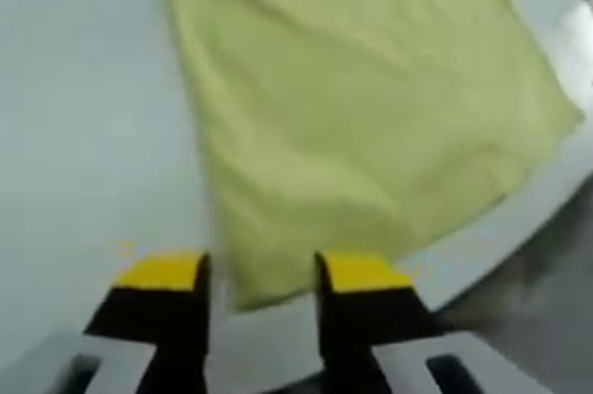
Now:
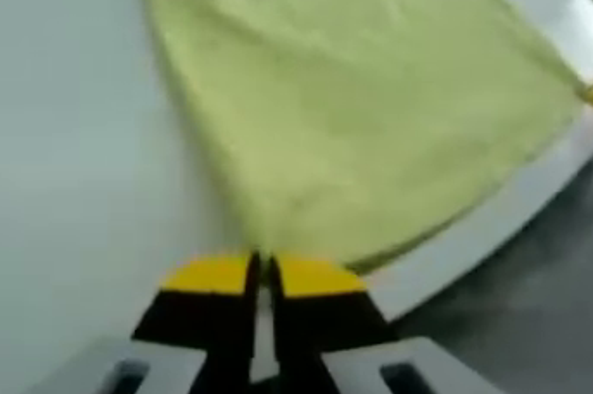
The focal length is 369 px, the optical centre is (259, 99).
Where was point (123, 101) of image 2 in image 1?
[126, 67]
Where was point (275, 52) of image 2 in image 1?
[294, 30]
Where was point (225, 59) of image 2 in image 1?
[241, 32]
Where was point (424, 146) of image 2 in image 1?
[439, 144]
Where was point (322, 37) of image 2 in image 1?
[342, 19]
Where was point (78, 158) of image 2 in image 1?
[72, 127]
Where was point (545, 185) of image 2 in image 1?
[547, 196]
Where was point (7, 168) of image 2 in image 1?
out of view
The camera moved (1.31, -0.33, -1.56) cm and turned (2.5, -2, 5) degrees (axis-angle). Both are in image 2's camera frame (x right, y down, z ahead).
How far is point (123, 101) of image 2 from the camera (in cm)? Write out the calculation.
In image 1: (126, 67)
Lens distortion: too large to triangulate
Estimated depth ≈ 17.4 cm
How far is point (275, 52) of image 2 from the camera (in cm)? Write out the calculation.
In image 1: (294, 30)
Lens distortion: small
Without the rotation = (294, 30) rotated by (-2.5, 2, -5) degrees = (301, 43)
Parallax in x = 301 - 275 = 26 px
Pixels from centre = 301 - 259 = 42 px
Depth = (focal length · move right - pixels from centre · move ahead) / parallax = (369 · 1.31 - 42 · (-1.56)) / 26 = (483.39 - (-65.52)) / 26 = 548.91 / 26 = 21.1 cm
